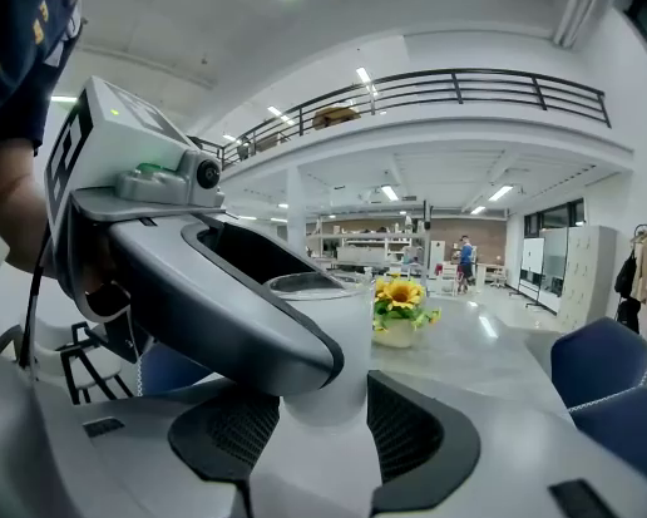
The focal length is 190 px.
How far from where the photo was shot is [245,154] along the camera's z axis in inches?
162.38

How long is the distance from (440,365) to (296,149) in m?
3.422

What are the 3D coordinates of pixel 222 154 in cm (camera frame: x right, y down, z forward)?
(-258.0, -274.4, 430.5)

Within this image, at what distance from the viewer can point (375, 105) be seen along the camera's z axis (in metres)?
2.692

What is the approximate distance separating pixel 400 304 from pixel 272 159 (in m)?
3.624

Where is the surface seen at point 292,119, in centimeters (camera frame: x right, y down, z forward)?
(-59.6, -278.1, 334.6)

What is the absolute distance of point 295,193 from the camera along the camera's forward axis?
3.133m

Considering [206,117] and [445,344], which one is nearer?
[445,344]

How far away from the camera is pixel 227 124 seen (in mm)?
5724

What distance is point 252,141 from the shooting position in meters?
3.921

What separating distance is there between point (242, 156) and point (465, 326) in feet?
16.891

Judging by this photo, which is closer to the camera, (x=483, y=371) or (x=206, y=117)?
(x=483, y=371)

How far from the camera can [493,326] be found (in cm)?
48.8

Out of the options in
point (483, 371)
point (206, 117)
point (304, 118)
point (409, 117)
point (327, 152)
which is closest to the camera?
point (483, 371)

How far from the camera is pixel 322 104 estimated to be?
3109 millimetres

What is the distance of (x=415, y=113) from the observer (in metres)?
2.023

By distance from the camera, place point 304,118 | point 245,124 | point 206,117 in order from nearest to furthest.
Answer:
point 304,118 → point 206,117 → point 245,124

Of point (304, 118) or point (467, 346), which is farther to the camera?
point (304, 118)

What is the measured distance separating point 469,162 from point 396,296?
12.438ft

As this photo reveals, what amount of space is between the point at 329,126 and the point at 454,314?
3565mm

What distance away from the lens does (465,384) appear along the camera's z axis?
0.264 m

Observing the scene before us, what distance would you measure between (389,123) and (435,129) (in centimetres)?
60.3

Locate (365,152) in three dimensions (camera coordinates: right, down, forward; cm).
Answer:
(60.7, -156.1, 257.6)
